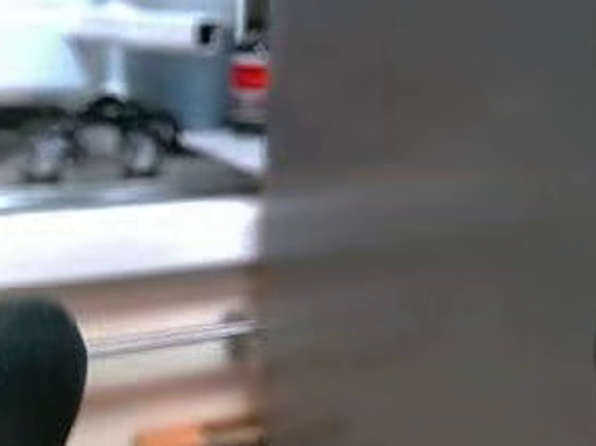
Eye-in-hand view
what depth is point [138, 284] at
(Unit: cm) 56.6 centimeters
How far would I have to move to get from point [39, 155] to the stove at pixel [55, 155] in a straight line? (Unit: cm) 1.3 centimeters
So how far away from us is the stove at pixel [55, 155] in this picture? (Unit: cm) 59.5 centimeters
